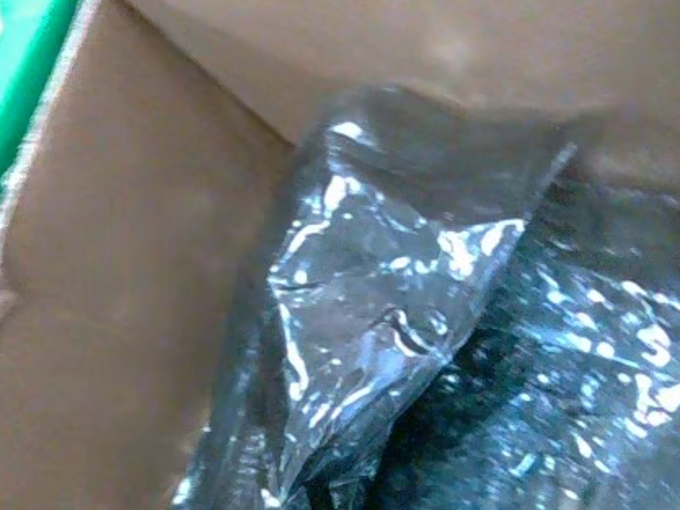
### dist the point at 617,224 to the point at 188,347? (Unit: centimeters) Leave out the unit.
19

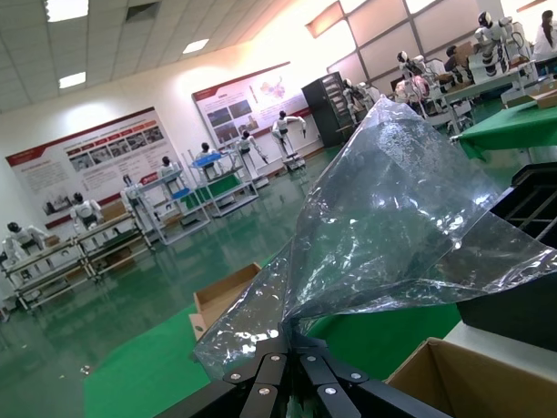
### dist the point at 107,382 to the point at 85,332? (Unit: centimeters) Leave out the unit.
378

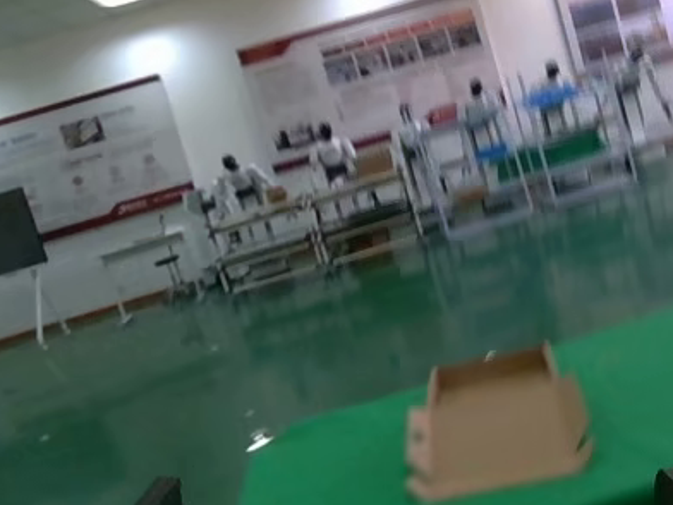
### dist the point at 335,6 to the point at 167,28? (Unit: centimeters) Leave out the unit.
207

